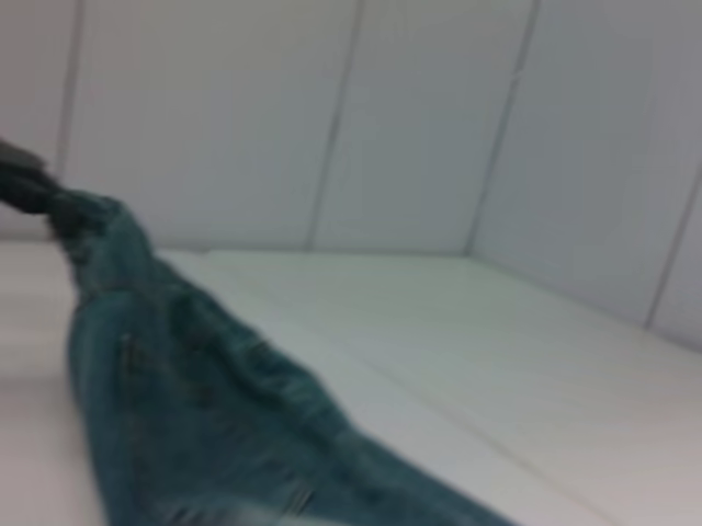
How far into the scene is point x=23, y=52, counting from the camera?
approx. 29.4 inches
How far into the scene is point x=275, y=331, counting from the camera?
approx. 28.7 inches
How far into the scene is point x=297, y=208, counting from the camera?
approx. 41.4 inches
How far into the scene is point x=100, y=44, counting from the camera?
approx. 31.2 inches
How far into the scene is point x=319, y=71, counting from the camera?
approx. 38.9 inches
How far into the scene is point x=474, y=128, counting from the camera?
approx. 48.4 inches
